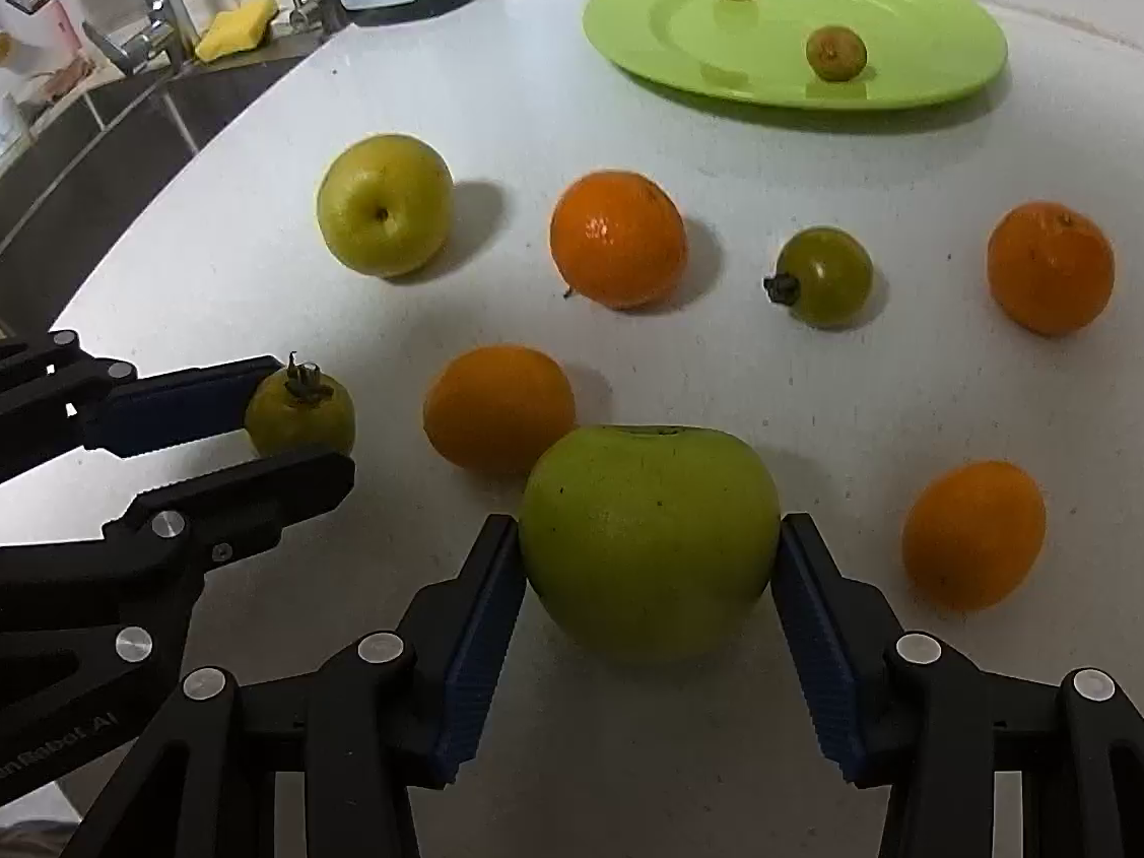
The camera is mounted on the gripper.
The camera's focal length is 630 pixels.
depth of the green apple near (647,529)
Use a full sentence.
The distance from the camera to the green apple near (647,529) comes out to 9.8 cm.
what is distance of the green plate near (658,20) to the camera
Use a full sentence.
The depth at the green plate near (658,20) is 29.6 cm.
Judging by the image, how wide do you think the green apple near (647,529) is? Use a full sentence.
The green apple near (647,529) has a width of 4.5 cm.
